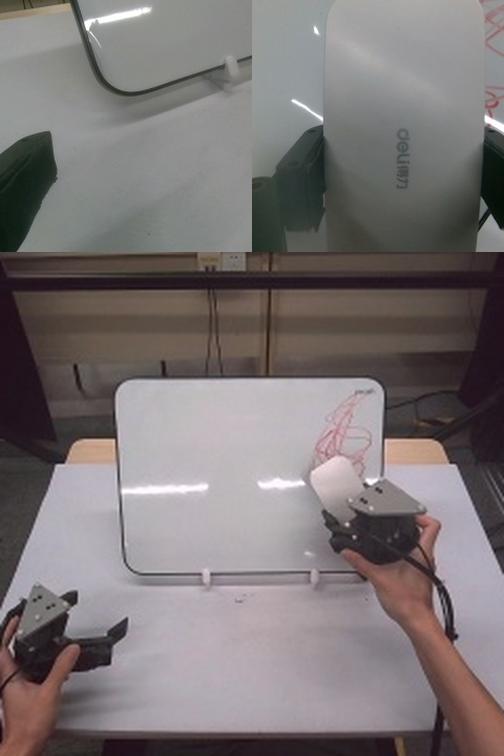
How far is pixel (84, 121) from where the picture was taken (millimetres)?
135 millimeters
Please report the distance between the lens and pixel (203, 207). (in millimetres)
105 millimeters
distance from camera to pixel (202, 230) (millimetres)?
99 millimeters
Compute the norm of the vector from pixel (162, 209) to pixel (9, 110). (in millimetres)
103 millimeters
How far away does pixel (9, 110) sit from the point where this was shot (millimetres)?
137 millimeters
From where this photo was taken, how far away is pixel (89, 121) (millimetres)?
136 millimeters
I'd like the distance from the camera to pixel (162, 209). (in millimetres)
105 millimeters
